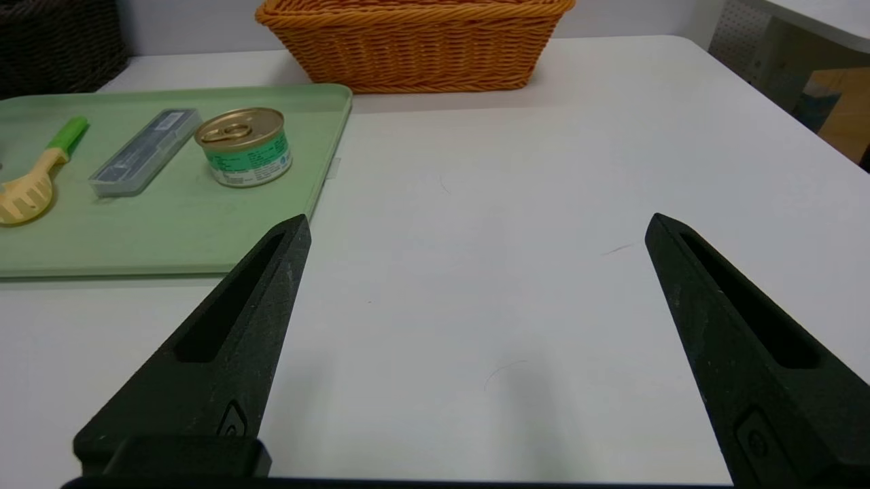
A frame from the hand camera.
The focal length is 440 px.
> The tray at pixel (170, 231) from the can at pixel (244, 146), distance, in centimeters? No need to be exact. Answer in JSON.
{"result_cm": 8}
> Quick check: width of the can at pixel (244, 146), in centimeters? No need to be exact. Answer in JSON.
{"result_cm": 6}
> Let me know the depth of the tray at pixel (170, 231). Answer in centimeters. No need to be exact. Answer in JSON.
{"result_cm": 30}
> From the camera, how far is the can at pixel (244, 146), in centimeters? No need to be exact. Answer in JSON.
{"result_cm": 31}
